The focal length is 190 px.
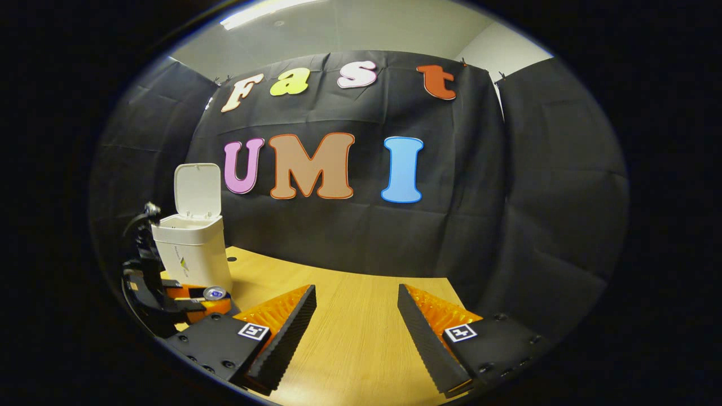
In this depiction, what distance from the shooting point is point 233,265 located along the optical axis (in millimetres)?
647

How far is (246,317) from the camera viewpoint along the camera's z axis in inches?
3.23

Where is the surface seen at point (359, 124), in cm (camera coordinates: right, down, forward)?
(1.8, -40.6, 60.7)

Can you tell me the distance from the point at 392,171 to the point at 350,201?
19.3 centimetres

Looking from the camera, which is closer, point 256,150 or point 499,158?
point 499,158

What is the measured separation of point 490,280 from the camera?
2.055ft

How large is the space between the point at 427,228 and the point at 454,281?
0.984 ft

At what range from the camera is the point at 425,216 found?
0.639 metres

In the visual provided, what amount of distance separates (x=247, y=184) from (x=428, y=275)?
0.901 m

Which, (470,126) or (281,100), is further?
(281,100)

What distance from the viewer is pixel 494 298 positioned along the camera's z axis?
1.919 feet

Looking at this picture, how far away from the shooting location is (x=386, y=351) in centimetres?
31.7

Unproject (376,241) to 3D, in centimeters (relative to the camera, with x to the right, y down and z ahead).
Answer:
(8.1, 8.6, 69.1)

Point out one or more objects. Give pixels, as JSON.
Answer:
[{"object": "bin", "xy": [192, 253]}]

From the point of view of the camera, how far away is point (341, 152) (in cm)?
64.1

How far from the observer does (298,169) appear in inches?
26.78

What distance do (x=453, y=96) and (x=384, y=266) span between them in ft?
2.860
